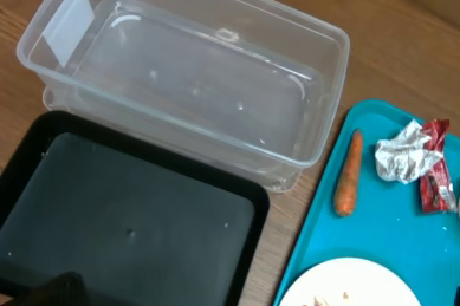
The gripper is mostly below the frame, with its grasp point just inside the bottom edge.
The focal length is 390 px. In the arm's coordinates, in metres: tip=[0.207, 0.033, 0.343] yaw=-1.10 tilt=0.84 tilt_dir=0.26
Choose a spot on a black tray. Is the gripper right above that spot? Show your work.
Black tray: pixel (134, 216)
Spot straight below the gripper: (196, 299)
Gap right in the image ≈ -0.075 m
Gap up in the image ≈ 0.086 m
Image right, in the arm's axes = (cos(yaw), sin(yaw)) = (cos(-1.10), sin(-1.10)) = (0.454, -0.891)
Image up, in the arm's axes = (-sin(yaw), cos(yaw)) = (0.891, 0.454)
Move = gap right × image right + gap up × image up = -0.075 × (0.454, -0.891) + 0.086 × (0.891, 0.454) = (0.043, 0.106) m
New position = tip + move = (0.207, 0.033) + (0.043, 0.106) = (0.250, 0.139) m
Distance to move = √(0.043² + 0.106²) = 0.114 m
Lined up (within 0.02 m)? 0.114 ≥ 0.02, so no
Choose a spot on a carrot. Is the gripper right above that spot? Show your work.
Carrot: pixel (347, 190)
Spot straight below the gripper: (196, 299)
Gap right in the image ≈ 0.171 m
Gap up in the image ≈ 0.129 m
Image right, in the arm's axes = (cos(yaw), sin(yaw)) = (cos(-1.10), sin(-1.10)) = (0.454, -0.891)
Image up, in the arm's axes = (-sin(yaw), cos(yaw)) = (0.891, 0.454)
Move = gap right × image right + gap up × image up = 0.171 × (0.454, -0.891) + 0.129 × (0.891, 0.454) = (0.193, -0.094) m
New position = tip + move = (0.207, 0.033) + (0.193, -0.094) = (0.400, -0.061) m
Distance to move = √(0.193² + (-0.094)²) = 0.215 m
Lined up (within 0.02 m)? 0.215 ≥ 0.02, so no
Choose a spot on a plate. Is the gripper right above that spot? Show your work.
Plate: pixel (364, 292)
Spot straight below the gripper: (196, 299)
Gap right in the image ≈ 0.196 m
Gap up in the image ≈ 0.012 m
Image right, in the arm's axes = (cos(yaw), sin(yaw)) = (cos(-1.10), sin(-1.10)) = (0.454, -0.891)
Image up, in the arm's axes = (-sin(yaw), cos(yaw)) = (0.891, 0.454)
Move = gap right × image right + gap up × image up = 0.196 × (0.454, -0.891) + 0.012 × (0.891, 0.454) = (0.100, -0.169) m
New position = tip + move = (0.207, 0.033) + (0.100, -0.169) = (0.307, -0.136) m
Distance to move = √(0.100² + (-0.169)²) = 0.196 m
Lined up (within 0.02 m)? 0.196 ≥ 0.02, so no
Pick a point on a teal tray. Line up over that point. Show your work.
Teal tray: pixel (418, 243)
Spot straight below the gripper: (196, 299)
Gap right in the image ≈ 0.277 m
Gap up in the image ≈ 0.072 m
Image right, in the arm's axes = (cos(yaw), sin(yaw)) = (cos(-1.10), sin(-1.10)) = (0.454, -0.891)
Image up, in the arm's axes = (-sin(yaw), cos(yaw)) = (0.891, 0.454)
Move = gap right × image right + gap up × image up = 0.277 × (0.454, -0.891) + 0.072 × (0.891, 0.454) = (0.190, -0.214) m
New position = tip + move = (0.207, 0.033) + (0.190, -0.214) = (0.397, -0.181) m
Distance to move = √(0.190² + (-0.214)²) = 0.286 m
Lined up already (within 0.02 m)? 0.286 ≥ 0.02, so no
